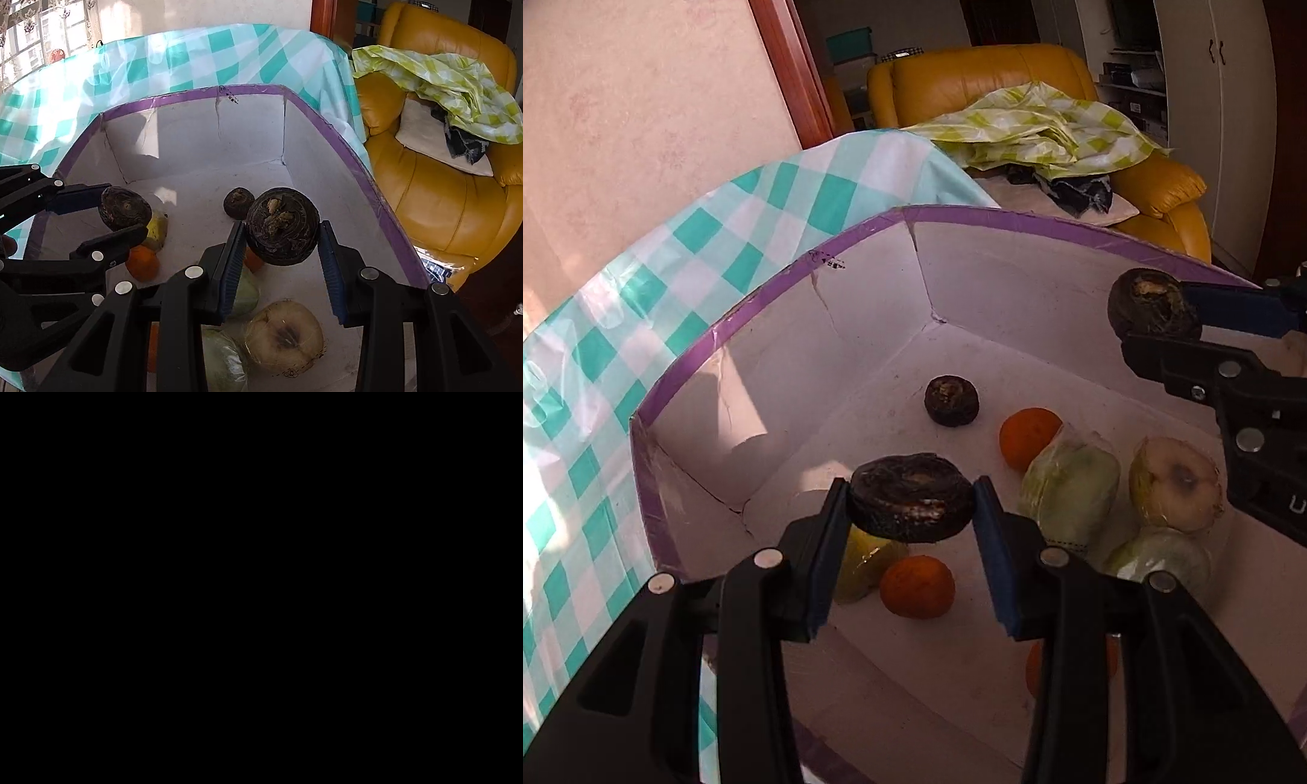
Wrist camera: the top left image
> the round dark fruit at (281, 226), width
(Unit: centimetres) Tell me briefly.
Around 3.5 cm across.
